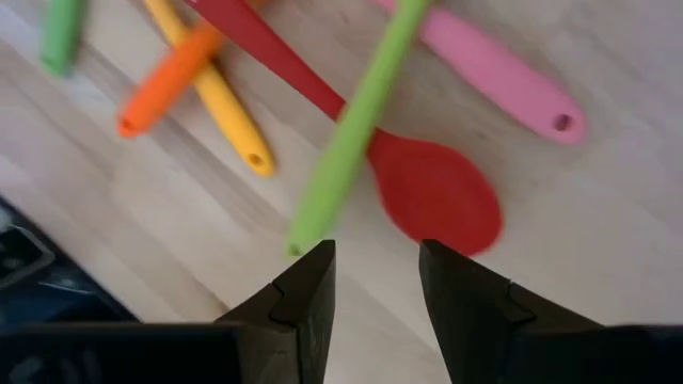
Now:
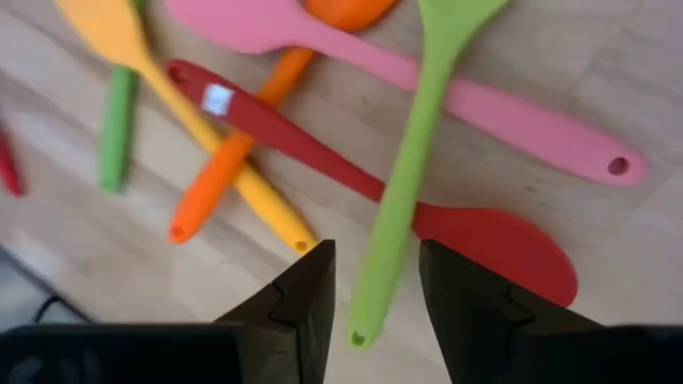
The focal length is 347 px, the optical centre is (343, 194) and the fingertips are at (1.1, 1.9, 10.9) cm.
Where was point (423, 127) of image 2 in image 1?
[391, 54]
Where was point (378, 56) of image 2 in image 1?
out of view
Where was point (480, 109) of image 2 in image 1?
[452, 43]
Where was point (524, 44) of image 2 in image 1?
out of view
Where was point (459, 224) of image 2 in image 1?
[408, 153]
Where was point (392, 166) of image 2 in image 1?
[356, 89]
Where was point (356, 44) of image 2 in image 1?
out of view
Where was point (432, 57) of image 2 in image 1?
out of view
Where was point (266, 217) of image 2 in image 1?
[222, 124]
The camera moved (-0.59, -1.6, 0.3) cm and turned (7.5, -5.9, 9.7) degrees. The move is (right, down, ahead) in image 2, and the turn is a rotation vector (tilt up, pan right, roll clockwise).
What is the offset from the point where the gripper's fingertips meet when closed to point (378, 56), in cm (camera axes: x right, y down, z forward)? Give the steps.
Same point in image 1: out of view, so can't triangulate
Depth by eye ≈ 13.8 cm
Right of the camera = (x − centre x) × depth ÷ focal length = (378 − 343) × 13.8 ÷ 347 = 1.4 cm
Down from the camera = (y − centre y) × depth ÷ focal length = (56 − 194) × 13.8 ÷ 347 = -5.5 cm
From the fingertips = (right, down, depth) − fingertips = (1.4, -5.5, 13.8) − (1.1, 1.9, 10.9) = (0.3, -7.4, 2.9) cm
Between the fingers? no
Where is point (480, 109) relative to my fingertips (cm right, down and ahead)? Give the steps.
Same point in image 1: (452, 43)
Lens distortion: small
Corrected for the turn = (452, 43) rotated by (-7.5, 5.9, -9.7) degrees = (463, 72)
Disparity in y = 72 − 109 = -37 px
Pixels from centre = 72 − 194 = -122 px
Depth = (focal length × move down − pixels from centre × move ahead) ÷ disparity = (347 × (-1.6) − (-122) × 0.3) ÷ (-37) = (-555.2 − (-36.6)) ÷ (-37) = -518.6 ÷ (-37) = 14.0 cm
Right of the camera = (x − centre x) × depth ÷ focal length = (480 − 343) × 14.0 ÷ 347 = 5.5 cm
Down from the camera = (y − centre y) × depth ÷ focal length = (109 − 194) × 14.0 ÷ 347 = -3.4 cm
From the fingertips = (right, down, depth) − fingertips = (5.5, -3.4, 14.0) − (1.1, 1.9, 10.9) = (4.4, -5.3, 3.1) cm
Between the fingers? no
